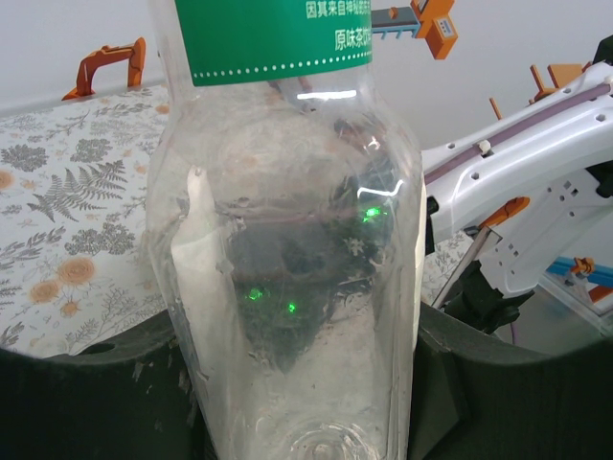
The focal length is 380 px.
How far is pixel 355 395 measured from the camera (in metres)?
0.076

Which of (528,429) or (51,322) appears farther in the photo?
(51,322)

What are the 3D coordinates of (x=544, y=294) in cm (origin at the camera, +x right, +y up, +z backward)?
(48.8, -12.9, -75.0)

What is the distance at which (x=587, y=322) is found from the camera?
0.734 metres

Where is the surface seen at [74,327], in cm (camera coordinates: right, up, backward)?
(-26.6, -11.2, -43.2)

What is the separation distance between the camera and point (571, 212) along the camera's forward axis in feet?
1.289

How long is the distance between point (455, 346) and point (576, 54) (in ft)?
2.448

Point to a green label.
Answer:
(278, 38)

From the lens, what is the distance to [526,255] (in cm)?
45.4

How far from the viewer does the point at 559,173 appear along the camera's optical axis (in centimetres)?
28.7

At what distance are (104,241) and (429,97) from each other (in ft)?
2.213

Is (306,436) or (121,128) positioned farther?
(121,128)

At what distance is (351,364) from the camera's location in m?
0.074

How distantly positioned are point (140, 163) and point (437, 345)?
2.122ft

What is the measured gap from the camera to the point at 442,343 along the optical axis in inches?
3.04

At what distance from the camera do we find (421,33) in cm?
73.9

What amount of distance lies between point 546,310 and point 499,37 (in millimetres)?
517

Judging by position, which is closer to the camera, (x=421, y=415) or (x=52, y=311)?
(x=421, y=415)
